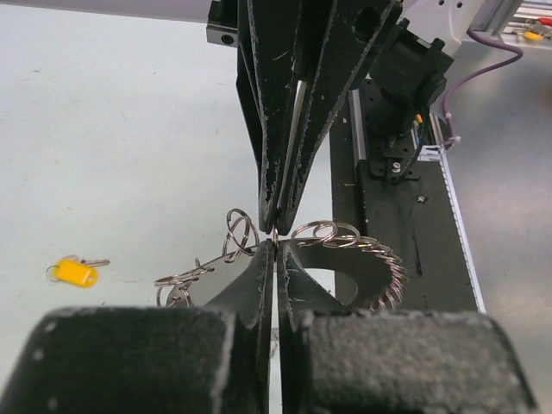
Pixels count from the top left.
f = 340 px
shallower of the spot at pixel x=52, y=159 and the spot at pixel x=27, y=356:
the spot at pixel x=27, y=356
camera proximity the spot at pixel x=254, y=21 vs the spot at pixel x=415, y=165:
the spot at pixel x=254, y=21
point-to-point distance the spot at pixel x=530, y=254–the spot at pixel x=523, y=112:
28cm
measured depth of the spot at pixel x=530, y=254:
42cm
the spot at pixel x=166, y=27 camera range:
62cm
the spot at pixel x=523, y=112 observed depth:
56cm
